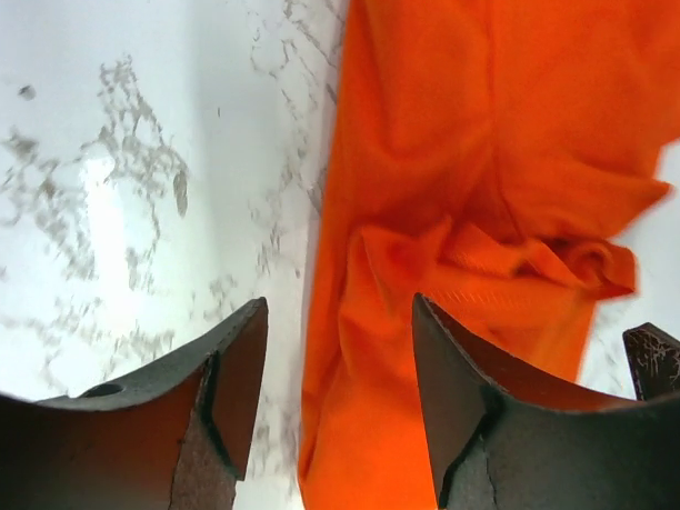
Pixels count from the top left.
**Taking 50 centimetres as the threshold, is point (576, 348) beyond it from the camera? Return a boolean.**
false

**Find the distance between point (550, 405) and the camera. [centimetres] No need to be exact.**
6 centimetres

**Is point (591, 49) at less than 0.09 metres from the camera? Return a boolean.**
false

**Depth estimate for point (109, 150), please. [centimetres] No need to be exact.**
17 centimetres

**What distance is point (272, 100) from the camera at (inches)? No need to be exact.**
7 inches

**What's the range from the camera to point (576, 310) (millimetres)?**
235 millimetres

